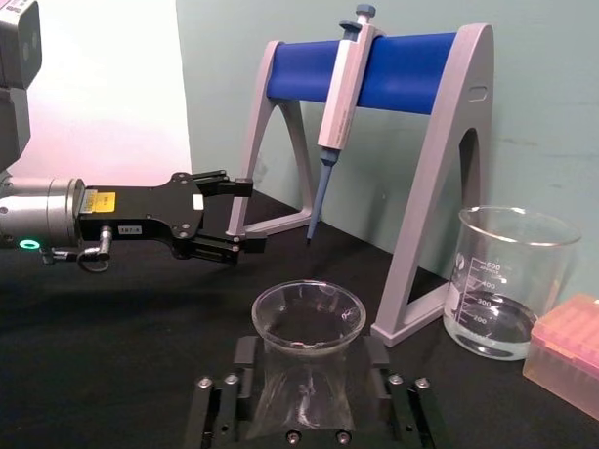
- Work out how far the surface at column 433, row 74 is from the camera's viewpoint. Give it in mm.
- The depth is 328 mm.
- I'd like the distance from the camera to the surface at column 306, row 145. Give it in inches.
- 23.1 in, roughly.
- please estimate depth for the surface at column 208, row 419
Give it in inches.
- Around 4.8 in.
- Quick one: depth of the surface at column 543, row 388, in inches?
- 12.2 in or so.
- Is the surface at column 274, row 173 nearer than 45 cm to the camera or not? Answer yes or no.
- No.
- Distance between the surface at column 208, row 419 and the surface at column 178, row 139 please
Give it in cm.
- Around 100.6 cm, point to point.
